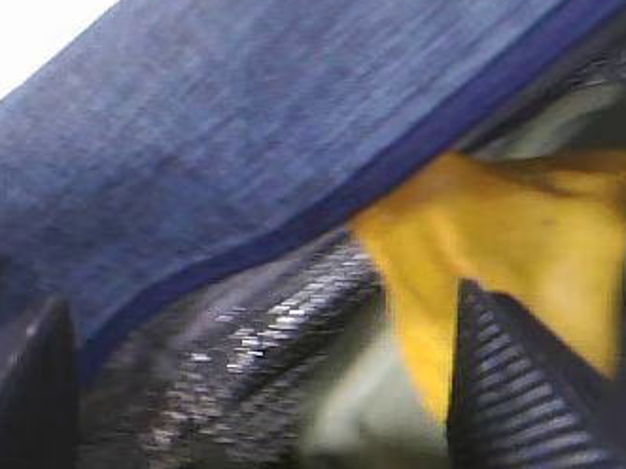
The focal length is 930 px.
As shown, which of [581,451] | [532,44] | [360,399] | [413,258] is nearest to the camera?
[581,451]

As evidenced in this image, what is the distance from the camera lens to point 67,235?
163mm

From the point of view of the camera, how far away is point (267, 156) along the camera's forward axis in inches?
5.70

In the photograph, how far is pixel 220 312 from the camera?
1.090 feet

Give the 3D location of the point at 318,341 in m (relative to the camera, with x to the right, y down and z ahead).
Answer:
(0.002, 0.036, 0.319)

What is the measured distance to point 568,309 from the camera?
16.5 cm

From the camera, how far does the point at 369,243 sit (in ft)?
0.60

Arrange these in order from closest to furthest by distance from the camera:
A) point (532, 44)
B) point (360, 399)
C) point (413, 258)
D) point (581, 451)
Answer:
point (581, 451) → point (532, 44) → point (413, 258) → point (360, 399)

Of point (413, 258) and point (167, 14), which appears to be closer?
point (167, 14)

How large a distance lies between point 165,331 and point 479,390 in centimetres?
23.5

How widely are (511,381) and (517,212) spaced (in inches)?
3.11

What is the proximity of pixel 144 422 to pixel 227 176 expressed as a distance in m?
0.20

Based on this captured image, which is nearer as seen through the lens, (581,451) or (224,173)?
(581,451)

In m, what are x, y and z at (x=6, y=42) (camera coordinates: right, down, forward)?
(-0.172, -0.107, 0.509)

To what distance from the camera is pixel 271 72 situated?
0.455 ft

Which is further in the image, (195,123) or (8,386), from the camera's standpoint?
(195,123)

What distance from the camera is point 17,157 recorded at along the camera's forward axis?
0.494ft

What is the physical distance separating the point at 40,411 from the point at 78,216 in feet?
0.20

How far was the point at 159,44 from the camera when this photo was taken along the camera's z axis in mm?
139

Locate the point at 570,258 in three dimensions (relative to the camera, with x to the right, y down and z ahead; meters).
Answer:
(0.045, 0.004, 0.168)

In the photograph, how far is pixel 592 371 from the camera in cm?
9.9

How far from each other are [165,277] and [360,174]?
0.05 m

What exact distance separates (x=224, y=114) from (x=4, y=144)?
0.123ft
